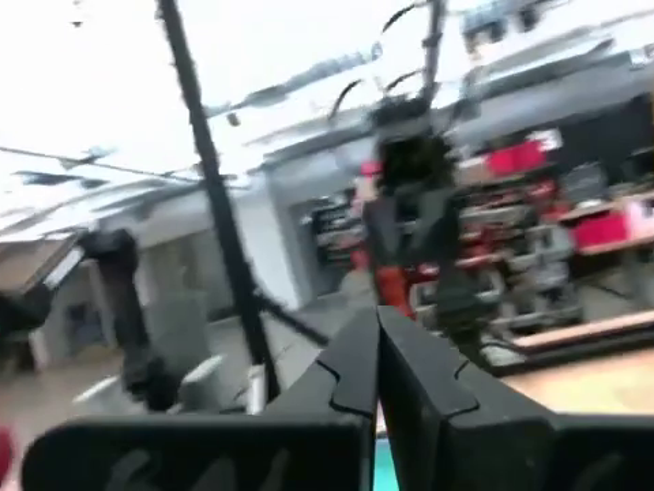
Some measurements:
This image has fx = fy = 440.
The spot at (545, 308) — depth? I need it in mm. Around 2086 millimetres.
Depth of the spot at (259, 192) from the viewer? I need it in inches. About 195.8 inches.
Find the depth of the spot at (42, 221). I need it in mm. It's 4713 millimetres away.
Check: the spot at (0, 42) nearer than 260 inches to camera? Yes.
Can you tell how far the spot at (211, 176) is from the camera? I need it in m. 0.766 metres.
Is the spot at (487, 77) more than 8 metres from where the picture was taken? No.
